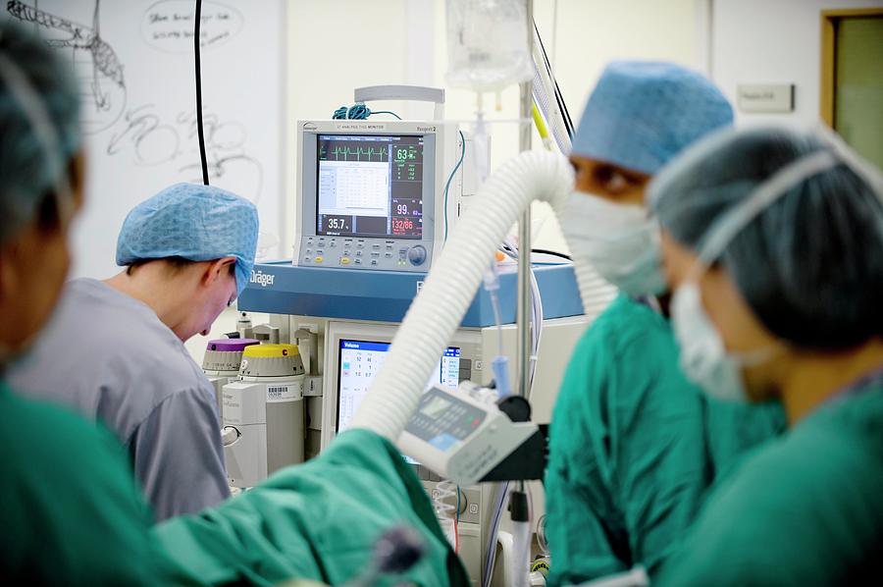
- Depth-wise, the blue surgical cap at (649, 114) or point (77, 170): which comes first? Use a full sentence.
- Of the blue surgical cap at (649, 114) and point (77, 170), the lower depth value goes to point (77, 170).
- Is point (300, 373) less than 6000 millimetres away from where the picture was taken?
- yes
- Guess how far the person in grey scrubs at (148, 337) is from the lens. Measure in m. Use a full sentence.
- The person in grey scrubs at (148, 337) is at a depth of 2.676 metres.
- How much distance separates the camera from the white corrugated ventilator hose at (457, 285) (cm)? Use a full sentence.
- In this image, the depth of the white corrugated ventilator hose at (457, 285) is roughly 240.2 centimetres.
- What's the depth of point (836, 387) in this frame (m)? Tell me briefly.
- The distance between the lens and point (836, 387) is 1.811 metres.
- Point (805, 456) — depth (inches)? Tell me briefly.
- The range from the camera to point (805, 456) is 68.0 inches.
